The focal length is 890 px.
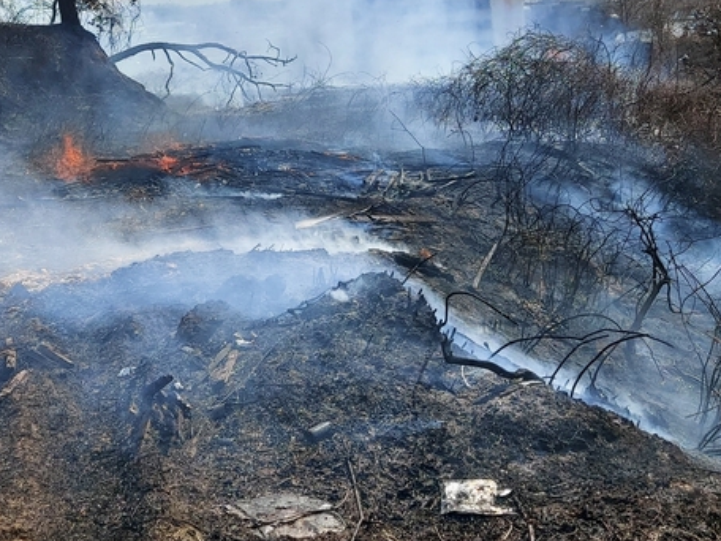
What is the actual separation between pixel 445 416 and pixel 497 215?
6.10 metres

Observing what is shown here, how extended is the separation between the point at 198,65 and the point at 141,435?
49.2 ft

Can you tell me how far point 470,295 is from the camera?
8250mm

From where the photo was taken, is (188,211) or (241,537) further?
(188,211)

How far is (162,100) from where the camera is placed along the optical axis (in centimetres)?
1882

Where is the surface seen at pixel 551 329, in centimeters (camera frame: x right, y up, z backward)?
(162, -48, -806)

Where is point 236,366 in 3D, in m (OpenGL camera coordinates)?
(-0.85, -0.63, -6.09)

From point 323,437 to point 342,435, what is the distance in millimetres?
110

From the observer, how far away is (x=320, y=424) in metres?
5.43

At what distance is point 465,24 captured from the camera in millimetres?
33274

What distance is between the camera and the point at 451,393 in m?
5.87

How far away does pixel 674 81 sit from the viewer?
15.4 metres

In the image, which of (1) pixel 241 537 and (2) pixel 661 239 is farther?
(2) pixel 661 239

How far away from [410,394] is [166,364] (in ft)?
5.44

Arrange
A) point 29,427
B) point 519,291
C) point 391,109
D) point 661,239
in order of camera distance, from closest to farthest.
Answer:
1. point 29,427
2. point 519,291
3. point 661,239
4. point 391,109

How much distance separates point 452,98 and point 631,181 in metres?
3.19

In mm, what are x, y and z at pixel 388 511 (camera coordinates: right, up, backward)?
(118, -1167, -4610)

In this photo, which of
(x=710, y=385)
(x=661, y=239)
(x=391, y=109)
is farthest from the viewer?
(x=391, y=109)

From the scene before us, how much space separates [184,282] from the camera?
773 centimetres

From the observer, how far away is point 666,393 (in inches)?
309

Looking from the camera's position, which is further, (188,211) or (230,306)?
(188,211)

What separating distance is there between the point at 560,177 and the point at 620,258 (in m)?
2.42

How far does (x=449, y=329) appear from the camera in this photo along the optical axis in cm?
757
